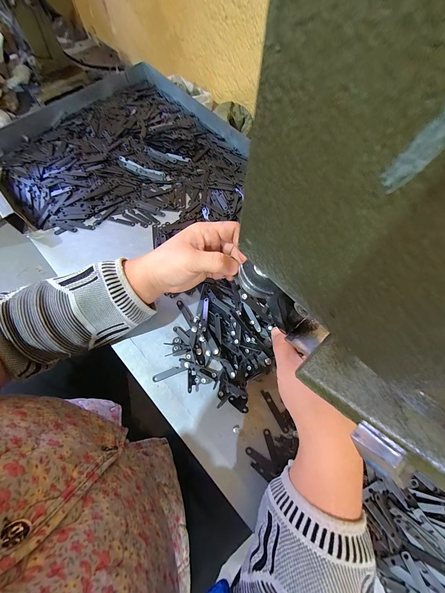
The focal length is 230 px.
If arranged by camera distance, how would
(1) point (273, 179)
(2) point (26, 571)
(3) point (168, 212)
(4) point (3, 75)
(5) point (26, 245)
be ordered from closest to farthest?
(1) point (273, 179)
(2) point (26, 571)
(3) point (168, 212)
(5) point (26, 245)
(4) point (3, 75)

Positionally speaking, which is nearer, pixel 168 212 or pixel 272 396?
pixel 272 396

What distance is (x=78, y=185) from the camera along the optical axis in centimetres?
41.7

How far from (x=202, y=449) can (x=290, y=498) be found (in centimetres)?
12.6

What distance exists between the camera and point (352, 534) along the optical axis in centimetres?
16.0

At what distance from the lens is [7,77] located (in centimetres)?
160.2

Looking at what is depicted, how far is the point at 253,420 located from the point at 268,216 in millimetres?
280

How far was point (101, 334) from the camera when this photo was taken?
290mm

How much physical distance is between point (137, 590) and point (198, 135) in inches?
23.95

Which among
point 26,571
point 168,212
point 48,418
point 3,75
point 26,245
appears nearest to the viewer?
point 26,571

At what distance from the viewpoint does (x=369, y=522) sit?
24.8cm

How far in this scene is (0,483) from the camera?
16.9 centimetres

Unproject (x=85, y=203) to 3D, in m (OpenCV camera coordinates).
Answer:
(-0.236, -0.160, 0.404)

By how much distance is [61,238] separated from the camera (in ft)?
1.263

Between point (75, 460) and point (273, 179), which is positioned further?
point (75, 460)

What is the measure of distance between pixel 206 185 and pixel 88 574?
0.479 m

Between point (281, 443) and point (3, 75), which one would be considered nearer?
point (281, 443)

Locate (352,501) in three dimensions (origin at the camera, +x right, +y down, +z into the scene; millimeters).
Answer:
(92, 145, 165)

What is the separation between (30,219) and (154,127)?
28.4cm

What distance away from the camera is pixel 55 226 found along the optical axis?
1.279ft

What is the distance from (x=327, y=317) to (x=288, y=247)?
3.0 centimetres

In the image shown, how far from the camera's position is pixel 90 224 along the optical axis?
395 mm

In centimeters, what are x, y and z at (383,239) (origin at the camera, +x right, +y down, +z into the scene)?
(3.4, -1.2, 4.9)
